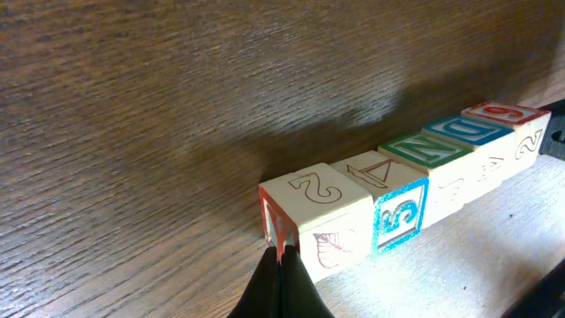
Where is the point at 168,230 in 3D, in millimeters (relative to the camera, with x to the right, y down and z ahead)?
(-41, 25, 101)

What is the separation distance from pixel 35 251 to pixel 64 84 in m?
0.050

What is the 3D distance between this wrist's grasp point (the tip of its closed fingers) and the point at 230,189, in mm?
31

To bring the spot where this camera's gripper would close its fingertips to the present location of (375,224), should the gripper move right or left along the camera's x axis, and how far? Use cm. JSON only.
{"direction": "right", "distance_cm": 3.5}

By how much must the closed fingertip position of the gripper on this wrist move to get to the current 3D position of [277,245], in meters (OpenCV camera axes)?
(-0.001, -0.001, 0.014)

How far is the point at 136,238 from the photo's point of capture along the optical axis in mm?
96

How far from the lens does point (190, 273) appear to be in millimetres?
111

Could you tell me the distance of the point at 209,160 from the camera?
9.9 centimetres

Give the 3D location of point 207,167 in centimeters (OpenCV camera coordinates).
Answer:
(-2.6, 0.3, 9.9)

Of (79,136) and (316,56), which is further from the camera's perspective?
(316,56)

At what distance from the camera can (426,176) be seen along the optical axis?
4.40 inches

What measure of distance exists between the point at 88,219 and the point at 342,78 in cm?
10.0

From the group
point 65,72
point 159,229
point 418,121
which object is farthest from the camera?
point 418,121

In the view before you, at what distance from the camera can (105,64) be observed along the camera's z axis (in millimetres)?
75

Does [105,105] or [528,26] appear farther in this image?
[528,26]

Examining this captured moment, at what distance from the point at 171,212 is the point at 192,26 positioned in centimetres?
6.0

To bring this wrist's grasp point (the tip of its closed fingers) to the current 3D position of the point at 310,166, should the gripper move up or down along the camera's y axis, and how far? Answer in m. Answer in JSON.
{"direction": "up", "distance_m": 0.031}

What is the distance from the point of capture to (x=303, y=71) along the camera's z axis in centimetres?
10.3

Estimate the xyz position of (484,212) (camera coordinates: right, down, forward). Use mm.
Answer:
(156, 41, 220)

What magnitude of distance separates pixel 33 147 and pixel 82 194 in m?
0.018

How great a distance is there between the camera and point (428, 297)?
228mm

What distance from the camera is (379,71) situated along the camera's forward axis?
0.393ft

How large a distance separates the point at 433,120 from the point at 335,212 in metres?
0.091

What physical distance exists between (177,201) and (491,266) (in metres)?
0.305

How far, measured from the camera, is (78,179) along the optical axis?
0.268ft

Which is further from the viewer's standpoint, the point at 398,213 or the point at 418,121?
the point at 418,121

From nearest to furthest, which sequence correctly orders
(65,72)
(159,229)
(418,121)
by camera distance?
(65,72) < (159,229) < (418,121)
